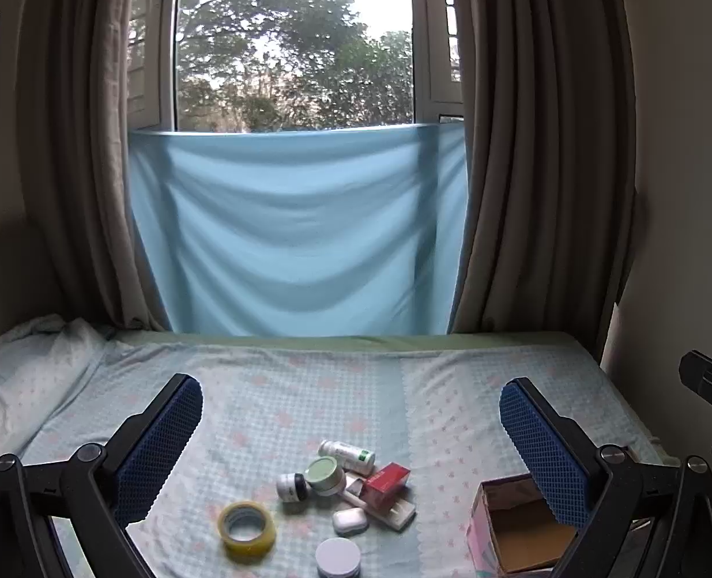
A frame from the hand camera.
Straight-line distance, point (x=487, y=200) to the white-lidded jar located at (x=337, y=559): 37.2 inches.
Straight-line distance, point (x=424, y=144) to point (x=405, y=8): 20.6 inches.
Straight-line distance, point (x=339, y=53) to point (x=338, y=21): 5.2 inches.
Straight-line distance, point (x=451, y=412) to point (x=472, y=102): 33.6 inches.
